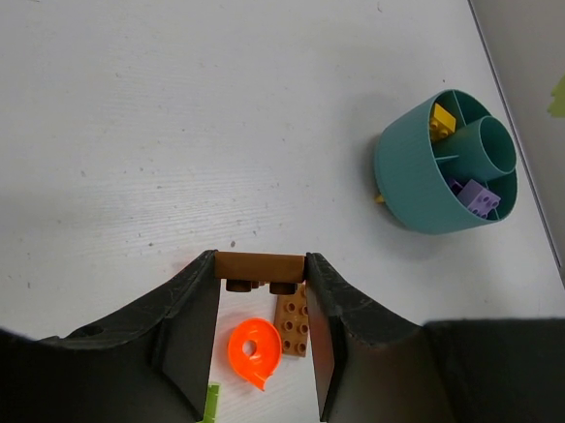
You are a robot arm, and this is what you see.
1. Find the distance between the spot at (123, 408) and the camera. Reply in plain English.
The depth at the spot at (123, 408) is 60 mm.
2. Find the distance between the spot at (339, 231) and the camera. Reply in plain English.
The depth at the spot at (339, 231) is 395 mm.
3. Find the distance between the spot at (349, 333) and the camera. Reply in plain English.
The depth at the spot at (349, 333) is 69 mm.
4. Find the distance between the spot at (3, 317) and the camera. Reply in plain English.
The depth at the spot at (3, 317) is 233 mm.
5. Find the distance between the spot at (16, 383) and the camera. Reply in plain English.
The depth at the spot at (16, 383) is 38 mm.
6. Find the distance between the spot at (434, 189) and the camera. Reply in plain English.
The depth at the spot at (434, 189) is 356 mm.
